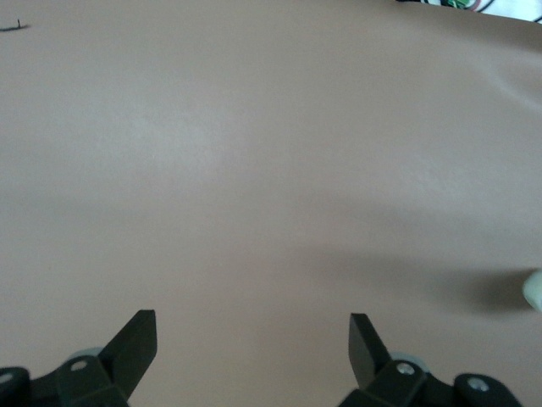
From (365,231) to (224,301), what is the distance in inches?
10.66

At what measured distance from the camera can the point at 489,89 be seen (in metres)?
0.53

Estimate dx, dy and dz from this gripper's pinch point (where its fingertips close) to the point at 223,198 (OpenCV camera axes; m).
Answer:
(-0.073, -0.076, 0.390)

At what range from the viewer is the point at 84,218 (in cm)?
56.2

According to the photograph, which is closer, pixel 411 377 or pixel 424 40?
pixel 411 377

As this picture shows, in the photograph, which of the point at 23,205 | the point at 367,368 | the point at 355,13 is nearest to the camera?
the point at 367,368

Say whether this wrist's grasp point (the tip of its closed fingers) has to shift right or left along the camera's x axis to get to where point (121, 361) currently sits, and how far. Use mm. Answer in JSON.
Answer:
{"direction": "left", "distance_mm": 44}

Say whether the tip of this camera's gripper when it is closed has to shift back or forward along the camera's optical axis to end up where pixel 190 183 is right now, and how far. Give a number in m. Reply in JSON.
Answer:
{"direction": "forward", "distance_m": 0.389}

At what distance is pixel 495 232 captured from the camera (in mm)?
553

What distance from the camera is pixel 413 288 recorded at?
1.851 feet

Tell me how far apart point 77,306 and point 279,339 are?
36.2 cm

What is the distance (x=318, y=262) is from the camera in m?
0.56

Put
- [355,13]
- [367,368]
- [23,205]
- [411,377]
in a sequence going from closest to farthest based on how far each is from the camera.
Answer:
[411,377] < [367,368] < [355,13] < [23,205]

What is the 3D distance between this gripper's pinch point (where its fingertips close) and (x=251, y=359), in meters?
0.47

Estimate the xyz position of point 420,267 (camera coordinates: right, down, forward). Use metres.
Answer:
(0.252, 0.103, 0.561)

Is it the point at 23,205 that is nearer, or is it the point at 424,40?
the point at 424,40

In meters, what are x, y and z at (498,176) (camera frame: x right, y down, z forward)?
(0.375, -0.051, 0.543)

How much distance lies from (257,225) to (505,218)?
0.42m

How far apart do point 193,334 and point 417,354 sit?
1.307 ft

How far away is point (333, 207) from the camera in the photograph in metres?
0.55

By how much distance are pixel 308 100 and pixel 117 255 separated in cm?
42.0

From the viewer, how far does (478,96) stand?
20.92 inches

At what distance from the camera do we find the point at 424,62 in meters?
0.53

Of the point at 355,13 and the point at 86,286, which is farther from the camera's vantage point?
the point at 86,286

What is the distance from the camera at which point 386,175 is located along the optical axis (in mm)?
547

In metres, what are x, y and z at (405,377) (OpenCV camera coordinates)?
(0.040, 0.052, 0.100)

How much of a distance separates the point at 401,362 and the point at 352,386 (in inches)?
21.84
